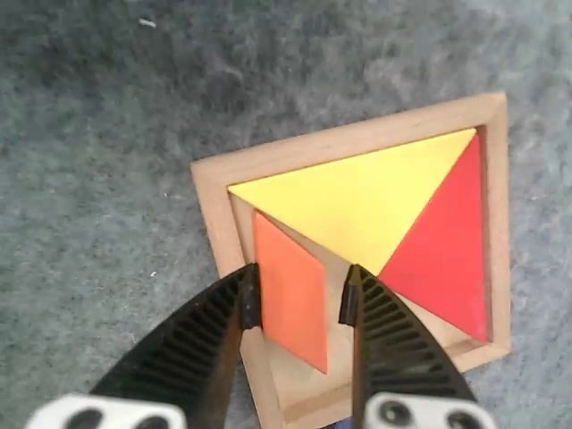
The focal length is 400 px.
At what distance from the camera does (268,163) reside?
141 mm

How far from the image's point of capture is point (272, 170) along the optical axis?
0.465ft

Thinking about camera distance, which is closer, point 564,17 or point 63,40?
point 63,40

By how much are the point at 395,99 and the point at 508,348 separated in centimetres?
13.3

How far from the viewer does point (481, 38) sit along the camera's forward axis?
6.38 inches

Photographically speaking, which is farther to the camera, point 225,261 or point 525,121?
point 525,121

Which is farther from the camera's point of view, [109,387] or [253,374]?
[253,374]

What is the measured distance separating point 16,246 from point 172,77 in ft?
0.246

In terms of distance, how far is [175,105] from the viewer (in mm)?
136

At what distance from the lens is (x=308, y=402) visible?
0.171 metres

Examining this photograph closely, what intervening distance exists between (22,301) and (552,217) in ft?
0.749

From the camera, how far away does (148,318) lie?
152 mm

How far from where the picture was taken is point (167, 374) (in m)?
0.083

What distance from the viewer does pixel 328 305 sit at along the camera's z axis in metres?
0.164

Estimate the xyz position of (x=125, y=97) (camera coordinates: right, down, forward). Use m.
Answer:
(-0.050, -0.036, 0.131)

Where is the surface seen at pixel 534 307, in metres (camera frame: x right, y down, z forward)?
(0.130, 0.050, 0.210)

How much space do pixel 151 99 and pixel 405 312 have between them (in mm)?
101

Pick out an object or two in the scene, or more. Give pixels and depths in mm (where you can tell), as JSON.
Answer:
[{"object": "tray", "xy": [358, 140], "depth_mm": 148}, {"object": "orange parallelogram", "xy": [286, 313]}]
